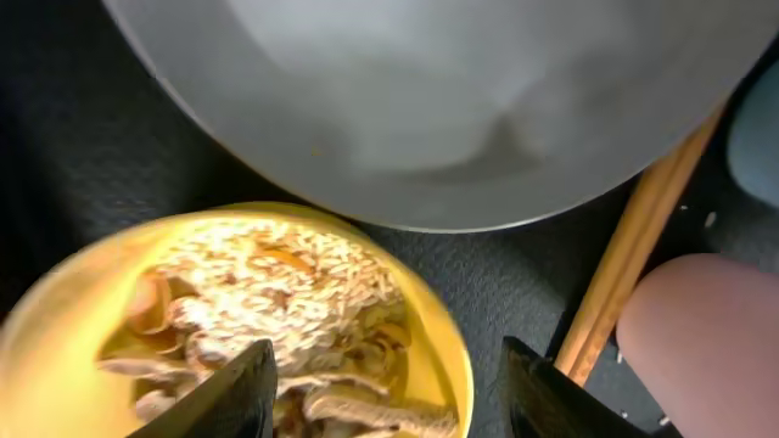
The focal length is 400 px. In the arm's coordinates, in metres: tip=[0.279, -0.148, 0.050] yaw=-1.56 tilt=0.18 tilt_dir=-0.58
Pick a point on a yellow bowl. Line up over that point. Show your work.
Yellow bowl: pixel (66, 400)
Going straight down, the gripper lands at: (375, 280)
Gap right in the image ≈ -0.093 m
Gap up in the image ≈ -0.027 m
Image right, in the arm's axes = (cos(yaw), sin(yaw)) = (cos(-1.56), sin(-1.56)) = (0.011, -1.000)
Image up, in the arm's axes = (-sin(yaw), cos(yaw)) = (1.000, 0.011)
Move = gap right * image right + gap up * image up = -0.093 * (0.011, -1.000) + (-0.027) * (1.000, 0.011) = (-0.028, 0.093) m
Target = tip + move = (0.279, -0.148) + (-0.028, 0.093) = (0.251, -0.055) m
Length of the move = sqrt((-0.028)^2 + 0.093^2) = 0.097 m
Lined up before moving (within 0.02 m)? 0.097 >= 0.02, so no
